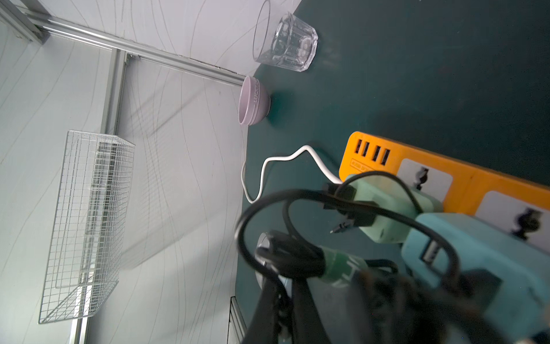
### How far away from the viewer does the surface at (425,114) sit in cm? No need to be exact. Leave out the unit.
16

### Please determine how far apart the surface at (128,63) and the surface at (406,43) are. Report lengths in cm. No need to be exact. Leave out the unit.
74

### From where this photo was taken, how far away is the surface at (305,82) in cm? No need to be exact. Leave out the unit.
36

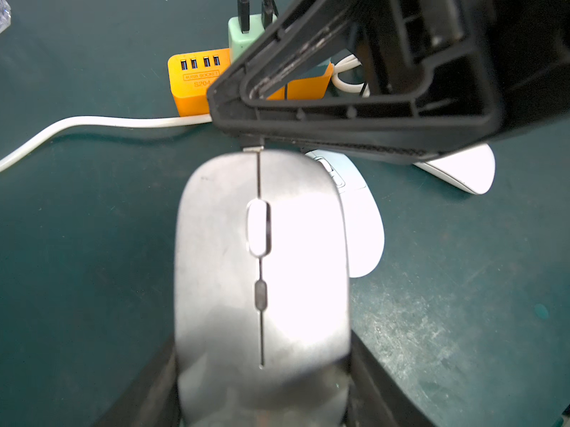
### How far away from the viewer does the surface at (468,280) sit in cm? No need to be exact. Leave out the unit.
23

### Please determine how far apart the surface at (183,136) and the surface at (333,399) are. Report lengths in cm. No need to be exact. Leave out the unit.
22

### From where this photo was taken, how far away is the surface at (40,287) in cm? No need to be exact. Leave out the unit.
17

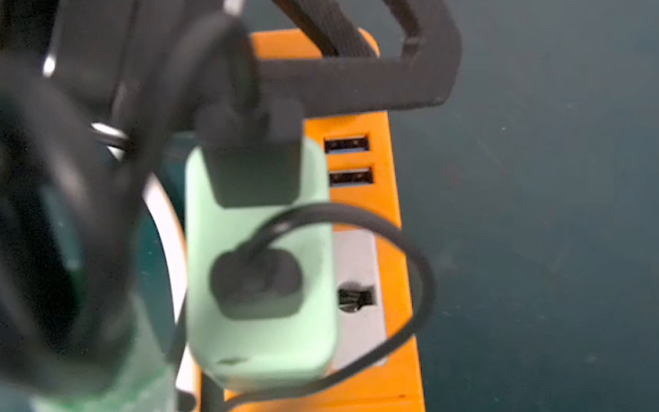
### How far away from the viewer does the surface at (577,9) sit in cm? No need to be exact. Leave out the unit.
22

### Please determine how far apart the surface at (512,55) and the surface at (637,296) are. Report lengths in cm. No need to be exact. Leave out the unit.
9

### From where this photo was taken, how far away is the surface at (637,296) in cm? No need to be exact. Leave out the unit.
17

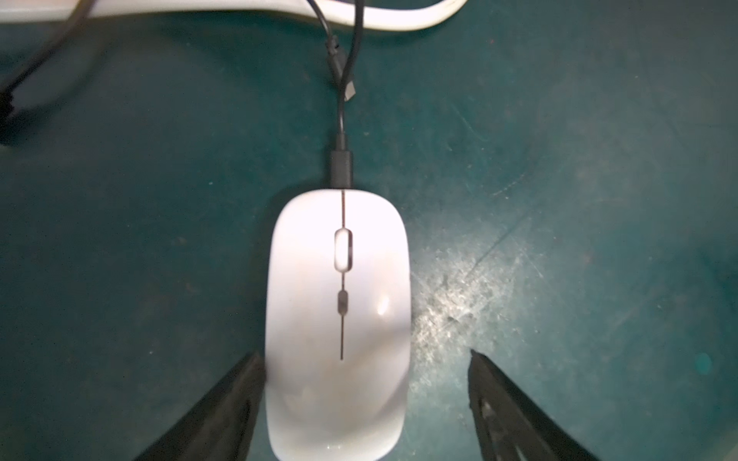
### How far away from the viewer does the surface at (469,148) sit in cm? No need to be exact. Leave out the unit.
13

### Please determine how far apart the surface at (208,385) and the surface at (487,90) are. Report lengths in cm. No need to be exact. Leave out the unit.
18

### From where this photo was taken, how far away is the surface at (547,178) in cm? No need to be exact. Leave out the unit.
14

